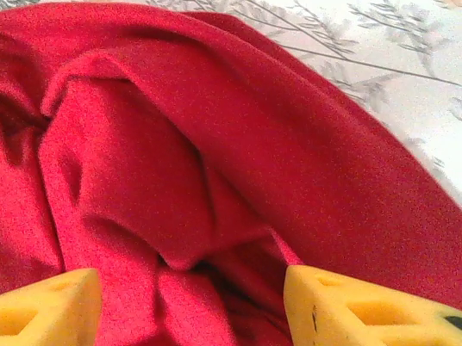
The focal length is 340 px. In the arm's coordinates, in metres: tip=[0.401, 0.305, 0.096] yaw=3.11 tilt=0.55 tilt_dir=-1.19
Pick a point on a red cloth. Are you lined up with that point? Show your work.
Red cloth: pixel (192, 108)
Going straight down, the gripper lands at: (216, 249)
Offset right in the picture ≈ -0.008 m
Offset up in the picture ≈ 0.057 m
Picture right, in the arm's axes = (cos(yaw), sin(yaw)) = (cos(3.11), sin(3.11)) = (-1.000, 0.032)
Picture up, in the arm's axes = (-sin(yaw), cos(yaw)) = (-0.032, -1.000)
Move = offset right × picture right + offset up × picture up = -0.008 × (-1.000, 0.032) + 0.057 × (-0.032, -1.000) = (0.006, -0.057) m
Goal = tip + move = (0.401, 0.305) + (0.006, -0.057) = (0.407, 0.248) m
Distance to move = √(0.006² + (-0.057)²) = 0.057 m
Lined up (within 0.02 m)? 0.057 ≥ 0.02, so no
